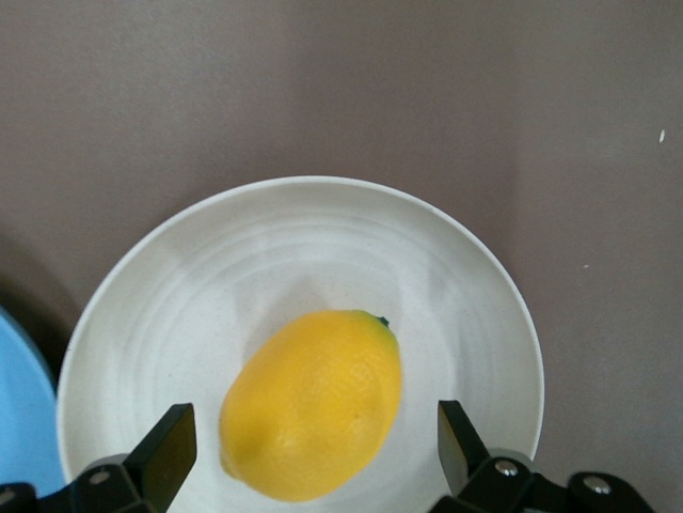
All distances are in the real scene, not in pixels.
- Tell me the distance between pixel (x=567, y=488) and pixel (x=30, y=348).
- Around 7.9 inches.
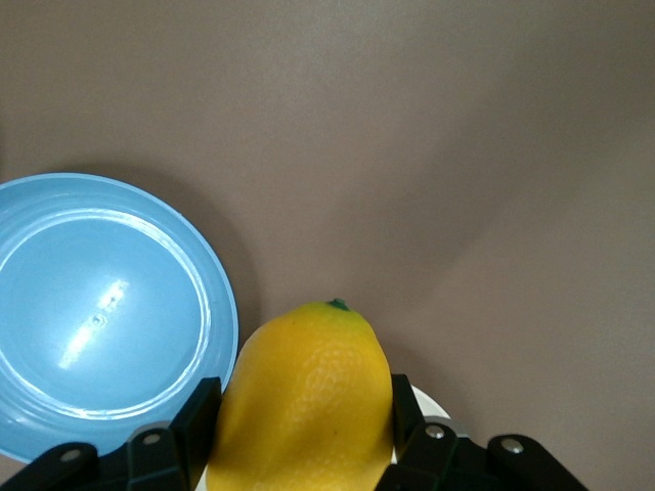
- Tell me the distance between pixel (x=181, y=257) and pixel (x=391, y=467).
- Around 7.6 inches.
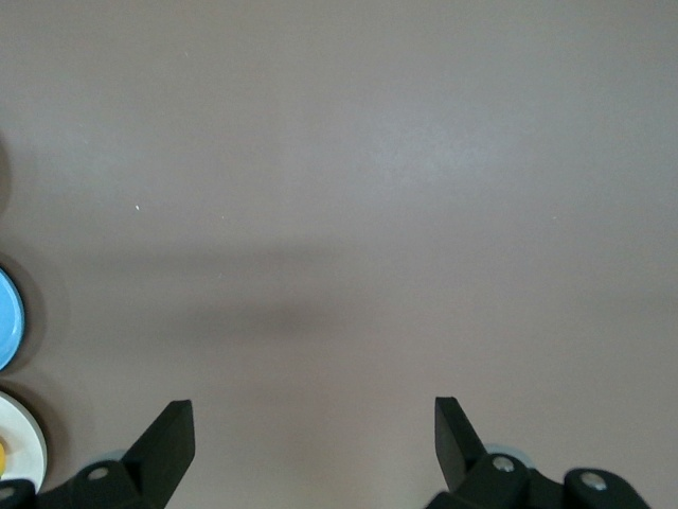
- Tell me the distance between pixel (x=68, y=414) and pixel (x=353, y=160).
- Around 22.0 inches.
